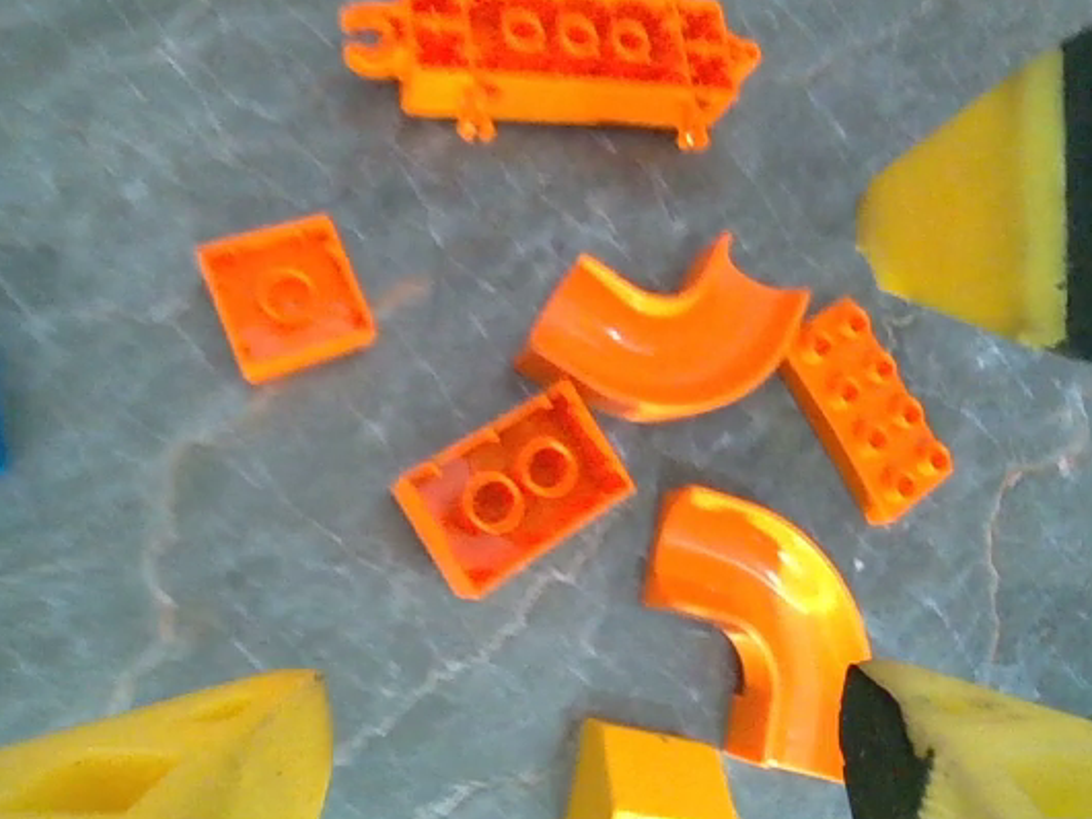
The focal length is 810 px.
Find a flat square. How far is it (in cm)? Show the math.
Pixel: (286, 297)
Endpoints: (265, 230), (310, 364)
Size in the image = sqrt((310 - 265)**2 + (364 - 230)**2) = 141 px
True size ~ 3.4 cm
Depth = focal length * true size / size in the image = 810 * 3.4 / 141 = 19.5 cm
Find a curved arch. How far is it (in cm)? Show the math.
Pixel: (755, 612)
Endpoints: (727, 750), (779, 517)
Size in the image = sqrt((779 - 727)**2 + (750 - 517)**2) = 239 px
True size ~ 6.4 cm
Depth = focal length * true size / size in the image = 810 * 6.4 / 239 = 21.7 cm
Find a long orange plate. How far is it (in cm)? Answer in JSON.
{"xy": [550, 46], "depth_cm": 22.2}
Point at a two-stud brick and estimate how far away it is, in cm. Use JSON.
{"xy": [513, 488], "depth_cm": 19.0}
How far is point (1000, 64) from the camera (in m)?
0.314
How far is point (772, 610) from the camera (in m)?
0.213
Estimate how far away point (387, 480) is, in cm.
20.1
